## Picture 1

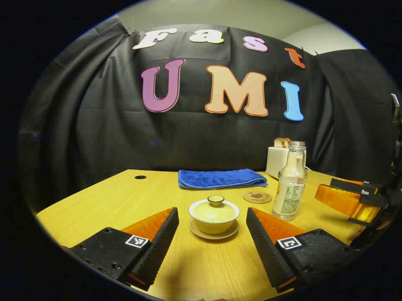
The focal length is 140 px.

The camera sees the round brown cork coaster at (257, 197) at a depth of 0.34 metres.
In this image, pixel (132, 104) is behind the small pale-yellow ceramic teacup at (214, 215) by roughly 0.44 metres.
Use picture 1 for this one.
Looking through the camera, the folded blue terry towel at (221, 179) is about 0.47 metres away.
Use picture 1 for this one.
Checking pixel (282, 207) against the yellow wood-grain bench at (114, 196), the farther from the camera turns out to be the yellow wood-grain bench at (114, 196).
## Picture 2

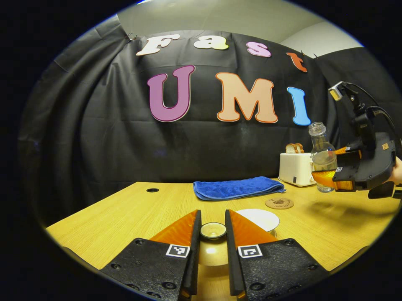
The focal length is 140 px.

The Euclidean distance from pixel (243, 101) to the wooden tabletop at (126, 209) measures 0.71 metres.
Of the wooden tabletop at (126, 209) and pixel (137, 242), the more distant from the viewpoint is the wooden tabletop at (126, 209).
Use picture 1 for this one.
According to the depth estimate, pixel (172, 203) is 0.33 metres from the camera.
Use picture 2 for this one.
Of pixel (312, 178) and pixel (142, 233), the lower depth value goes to pixel (142, 233).
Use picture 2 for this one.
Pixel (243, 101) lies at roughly 0.61 metres from the camera.
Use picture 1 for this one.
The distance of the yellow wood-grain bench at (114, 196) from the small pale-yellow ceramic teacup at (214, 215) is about 0.32 metres.
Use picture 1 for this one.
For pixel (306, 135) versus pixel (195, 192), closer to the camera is pixel (195, 192).
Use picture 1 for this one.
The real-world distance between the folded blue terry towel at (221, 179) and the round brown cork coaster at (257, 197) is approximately 0.16 metres.
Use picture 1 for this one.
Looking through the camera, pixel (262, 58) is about 0.60 metres away.
